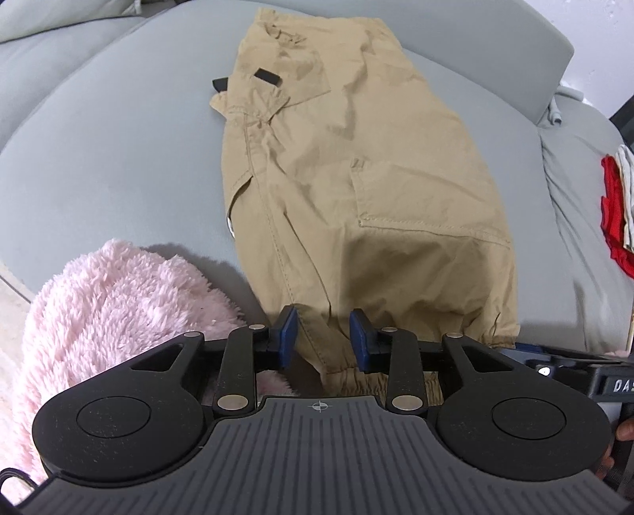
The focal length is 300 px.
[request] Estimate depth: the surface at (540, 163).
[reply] 15.2 in
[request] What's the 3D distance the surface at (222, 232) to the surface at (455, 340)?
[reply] 6.8 in
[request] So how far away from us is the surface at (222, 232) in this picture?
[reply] 8.2 in
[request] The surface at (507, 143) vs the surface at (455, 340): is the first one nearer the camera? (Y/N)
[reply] N
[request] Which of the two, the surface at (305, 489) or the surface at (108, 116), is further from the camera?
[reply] the surface at (108, 116)
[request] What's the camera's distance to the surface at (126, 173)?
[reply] 8.1 in
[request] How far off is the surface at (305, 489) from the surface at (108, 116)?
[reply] 13.7 in
